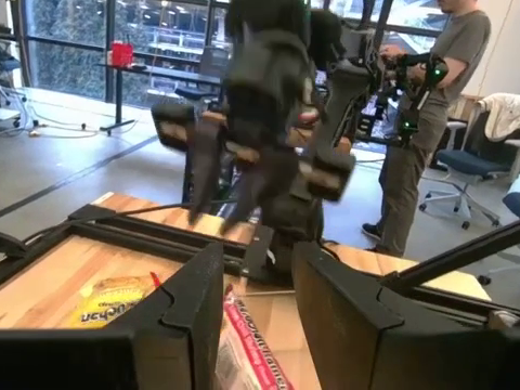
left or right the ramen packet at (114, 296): Left.
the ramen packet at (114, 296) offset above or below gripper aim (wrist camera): 192 mm down.
